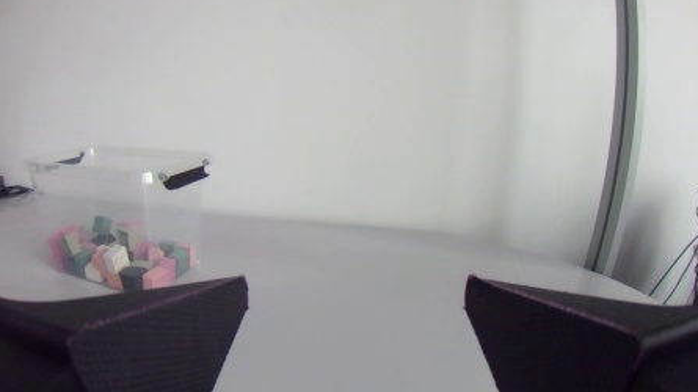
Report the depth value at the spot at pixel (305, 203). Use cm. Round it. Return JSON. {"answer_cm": 82}
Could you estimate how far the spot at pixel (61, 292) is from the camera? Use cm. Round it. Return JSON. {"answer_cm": 37}
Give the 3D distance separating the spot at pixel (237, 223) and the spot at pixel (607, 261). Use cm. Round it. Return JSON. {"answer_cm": 79}
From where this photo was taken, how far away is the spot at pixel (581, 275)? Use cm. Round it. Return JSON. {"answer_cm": 58}
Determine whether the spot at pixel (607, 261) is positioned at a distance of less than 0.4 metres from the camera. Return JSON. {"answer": false}
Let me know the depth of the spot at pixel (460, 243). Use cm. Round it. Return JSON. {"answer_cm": 73}
